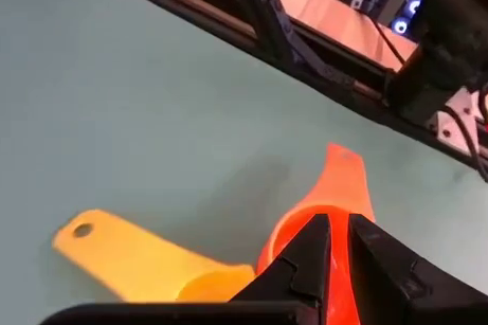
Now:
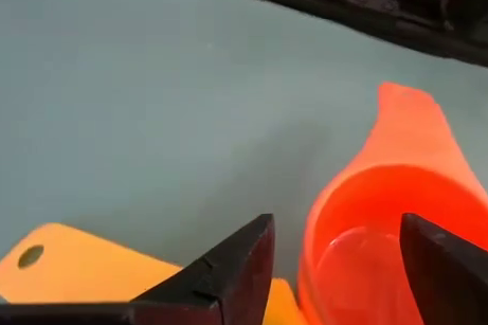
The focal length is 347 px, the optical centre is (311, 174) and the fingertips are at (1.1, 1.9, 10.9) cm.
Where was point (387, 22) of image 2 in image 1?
[344, 92]
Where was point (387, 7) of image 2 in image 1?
[346, 82]
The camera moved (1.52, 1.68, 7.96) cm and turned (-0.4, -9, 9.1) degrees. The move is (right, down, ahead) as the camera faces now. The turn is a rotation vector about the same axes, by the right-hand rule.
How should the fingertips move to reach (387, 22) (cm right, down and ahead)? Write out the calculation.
In image 1: (344, 92)
Lens distortion: small
Without the rotation = (344, 92) rotated by (0.4, 9, -9.1) degrees = (386, 79)
Disparity in y = 79 - 22 = 57 px
Pixels from centre = 79 - 174 = -95 px
Depth = (focal length * move down - pixels from centre * move ahead) / disparity = (347 * 1.68 - (-95) * 7.96) / 57 = (582.96 - (-756.2)) / 57 = 1339.16 / 57 = 23.5 cm
Right of the camera = (x - centre x) * depth / focal length = (387 - 311) * 23.5 / 347 = 5.1 cm
Down from the camera = (y - centre y) * depth / focal length = (22 - 174) * 23.5 / 347 = -10.3 cm
From the fingertips = (right, down, depth) - fingertips = (5.1, -10.3, 23.5) - (1.1, 1.9, 10.9) = (4.0, -12.2, 12.6) cm
Would the fingertips close on that exact spot? no
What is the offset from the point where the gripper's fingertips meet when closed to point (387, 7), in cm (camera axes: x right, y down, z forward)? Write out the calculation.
In image 1: (346, 82)
Lens distortion: small
Without the rotation = (346, 82) rotated by (0.4, 9, -9.1) degrees = (386, 68)
Disparity in y = 68 - 7 = 61 px
Pixels from centre = 68 - 174 = -106 px
Depth = (focal length * move down - pixels from centre * move ahead) / disparity = (347 * 1.68 - (-106) * 7.96) / 61 = (582.96 - (-843.76)) / 61 = 1426.72 / 61 = 23.4 cm
Right of the camera = (x - centre x) * depth / focal length = (387 - 311) * 23.4 / 347 = 5.1 cm
Down from the camera = (y - centre y) * depth / focal length = (7 - 174) * 23.4 / 347 = -11.3 cm
From the fingertips = (right, down, depth) - fingertips = (5.1, -11.3, 23.4) - (1.1, 1.9, 10.9) = (4.0, -13.2, 12.5) cm
Would the fingertips close on that exact spot? no
